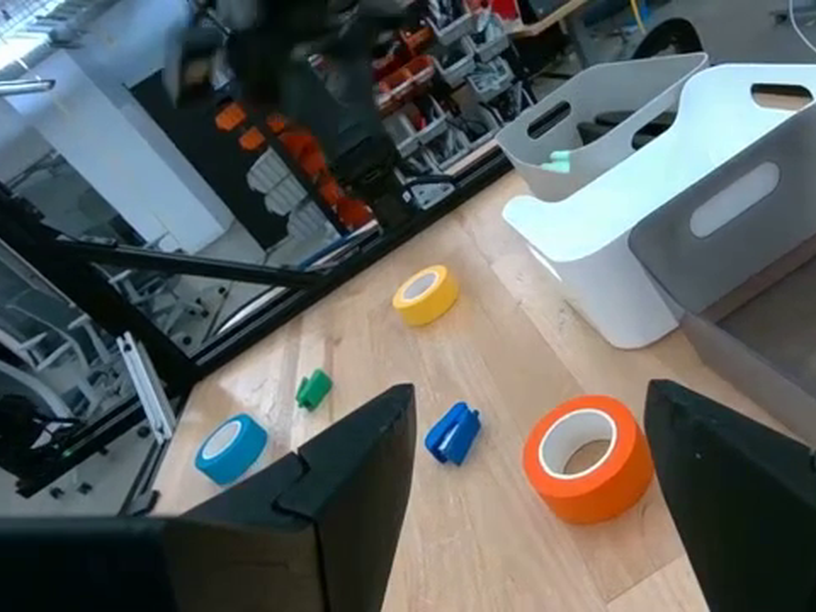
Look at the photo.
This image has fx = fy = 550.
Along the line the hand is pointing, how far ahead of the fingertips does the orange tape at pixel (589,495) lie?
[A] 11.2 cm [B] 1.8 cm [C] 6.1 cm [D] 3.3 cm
A
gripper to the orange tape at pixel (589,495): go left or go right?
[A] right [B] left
A
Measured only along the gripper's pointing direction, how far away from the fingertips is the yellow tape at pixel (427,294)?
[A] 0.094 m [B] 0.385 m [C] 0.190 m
B
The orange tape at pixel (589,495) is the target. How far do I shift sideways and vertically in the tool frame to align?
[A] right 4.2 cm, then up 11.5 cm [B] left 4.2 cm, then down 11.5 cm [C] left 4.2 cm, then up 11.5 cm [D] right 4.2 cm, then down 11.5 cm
D
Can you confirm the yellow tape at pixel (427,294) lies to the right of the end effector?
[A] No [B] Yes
A
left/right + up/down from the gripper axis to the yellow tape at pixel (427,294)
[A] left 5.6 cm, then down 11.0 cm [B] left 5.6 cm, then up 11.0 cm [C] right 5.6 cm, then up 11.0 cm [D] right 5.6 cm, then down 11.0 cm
A
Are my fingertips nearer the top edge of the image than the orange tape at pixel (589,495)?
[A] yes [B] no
A
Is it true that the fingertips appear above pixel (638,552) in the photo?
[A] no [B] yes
B
